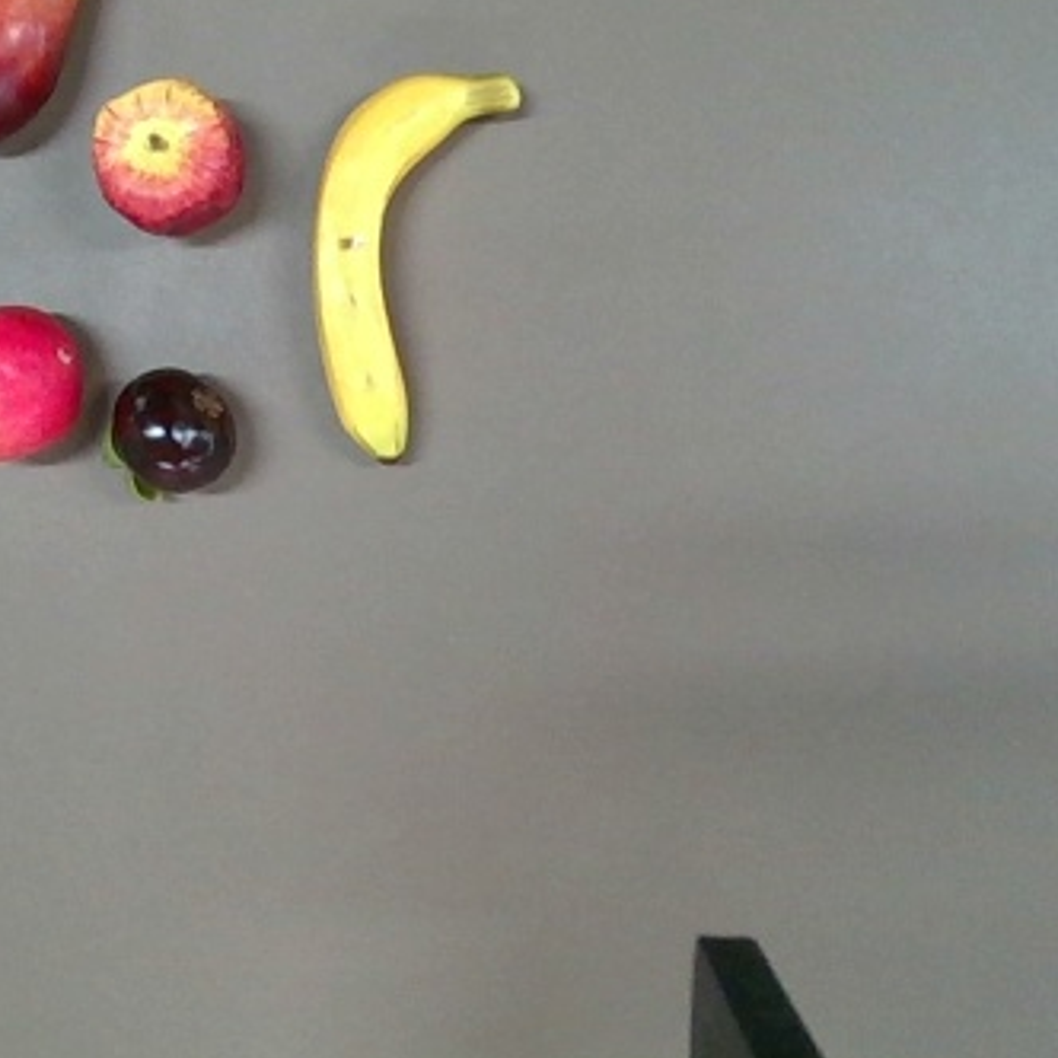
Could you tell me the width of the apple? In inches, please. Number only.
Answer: 2.6
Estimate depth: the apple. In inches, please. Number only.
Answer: 21.9
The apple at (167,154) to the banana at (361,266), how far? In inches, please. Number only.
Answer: 4.0
